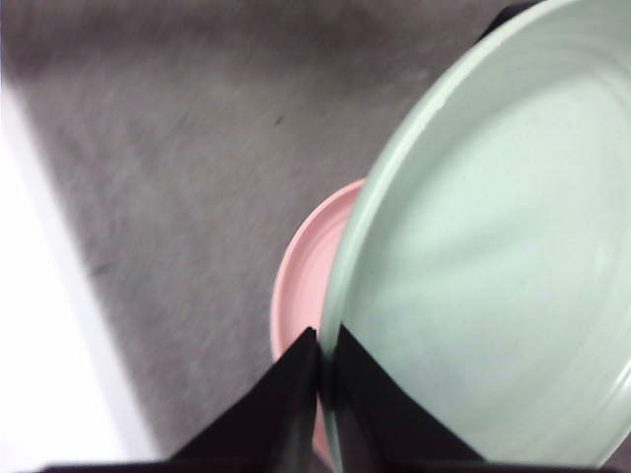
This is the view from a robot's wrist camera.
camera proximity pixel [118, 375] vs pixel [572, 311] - Pixel [572, 311]
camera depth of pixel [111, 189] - 11.1 in
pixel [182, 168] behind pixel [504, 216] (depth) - 5.4 in
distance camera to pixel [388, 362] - 6.1 in
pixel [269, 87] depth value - 13.2 in
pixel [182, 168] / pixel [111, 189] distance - 1.8 in
